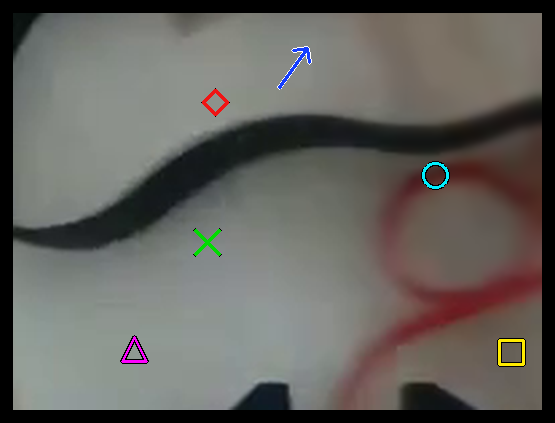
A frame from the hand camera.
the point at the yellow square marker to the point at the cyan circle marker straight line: 2.8 cm
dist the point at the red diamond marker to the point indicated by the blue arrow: 1.7 cm
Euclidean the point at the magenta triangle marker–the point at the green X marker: 2.0 cm
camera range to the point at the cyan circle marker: 13.0 cm
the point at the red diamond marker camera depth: 13.9 cm
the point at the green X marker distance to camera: 13.6 cm
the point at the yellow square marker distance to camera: 12.5 cm
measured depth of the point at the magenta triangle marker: 13.6 cm
